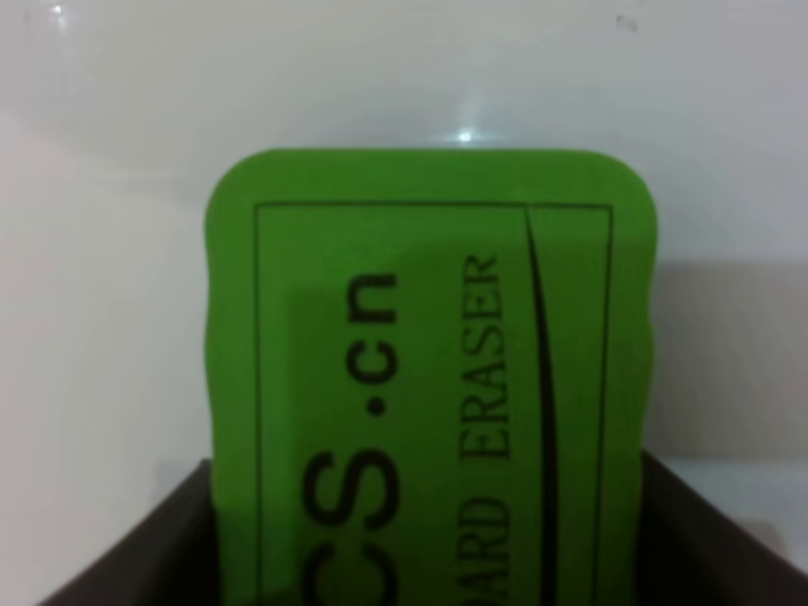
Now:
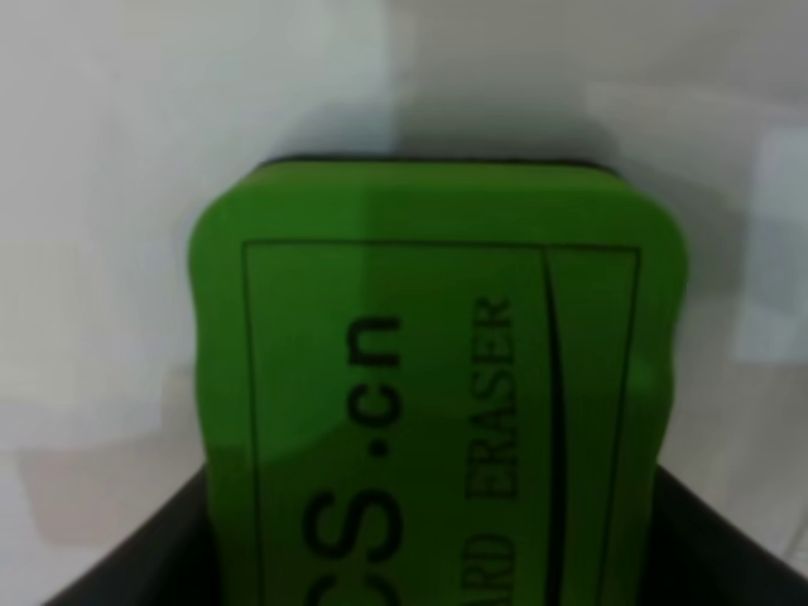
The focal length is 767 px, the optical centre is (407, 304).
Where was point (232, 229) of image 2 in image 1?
moved
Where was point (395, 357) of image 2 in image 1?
moved
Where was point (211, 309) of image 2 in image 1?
moved
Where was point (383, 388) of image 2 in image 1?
moved
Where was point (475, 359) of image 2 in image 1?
moved
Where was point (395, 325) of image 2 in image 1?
moved
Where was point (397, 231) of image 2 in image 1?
moved
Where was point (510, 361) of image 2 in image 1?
moved
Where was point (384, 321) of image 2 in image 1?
moved
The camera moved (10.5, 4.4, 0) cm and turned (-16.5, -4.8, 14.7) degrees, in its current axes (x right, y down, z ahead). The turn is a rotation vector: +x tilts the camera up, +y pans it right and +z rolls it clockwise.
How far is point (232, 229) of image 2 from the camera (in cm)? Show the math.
Same point in image 1: it moved, so can't triangulate
Depth by eye ≈ 8.3 cm
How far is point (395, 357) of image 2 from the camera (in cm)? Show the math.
Same point in image 1: it moved, so can't triangulate
Depth by eye ≈ 8.7 cm
